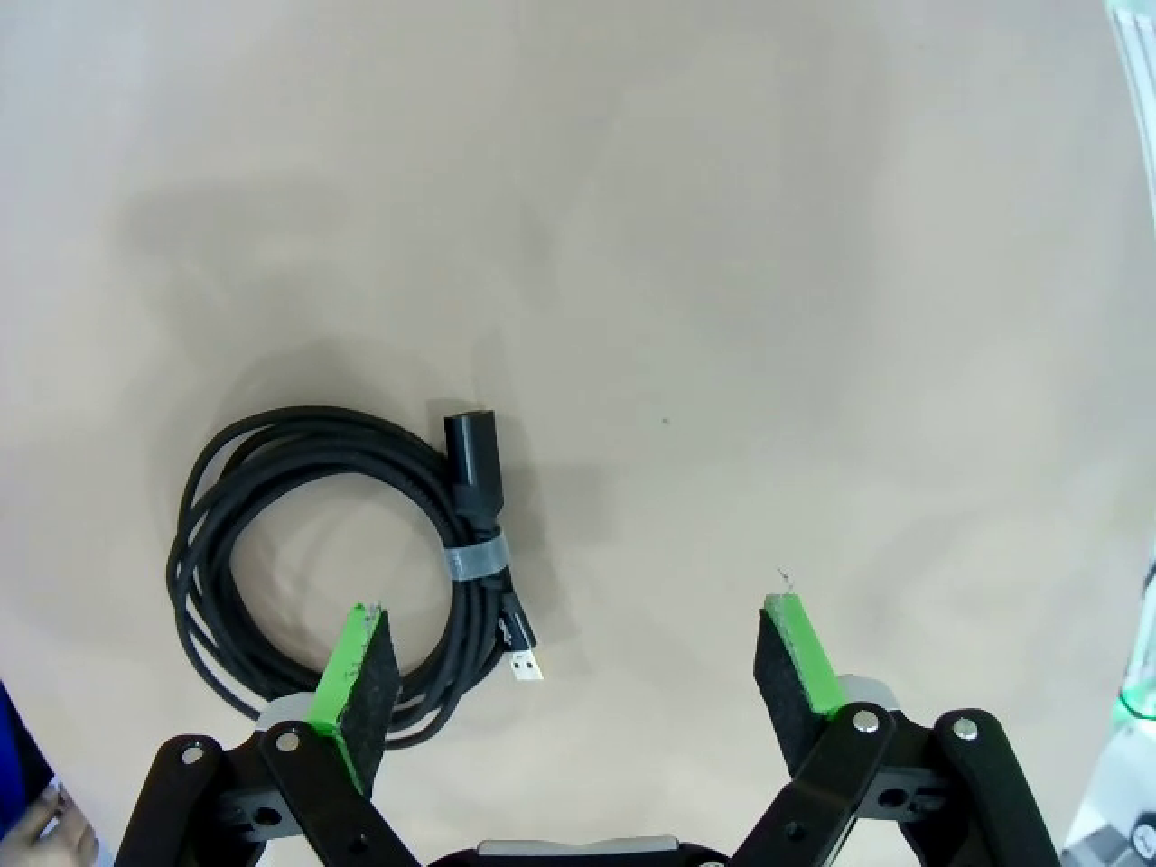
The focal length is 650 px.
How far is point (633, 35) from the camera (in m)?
0.18
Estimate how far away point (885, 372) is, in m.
0.21
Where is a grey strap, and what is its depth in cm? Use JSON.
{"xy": [475, 560], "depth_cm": 19.8}
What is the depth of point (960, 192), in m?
0.19
